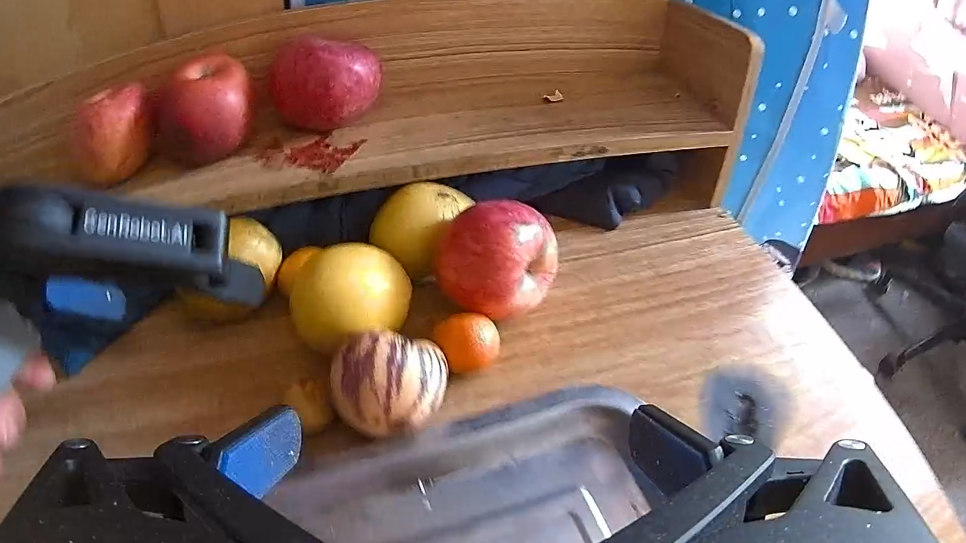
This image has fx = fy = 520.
The real-world width of the red apple seen at (498, 253) is close to 0.061 m.
In camera coordinates, the red apple seen at (498, 253) has a depth of 0.243 m.
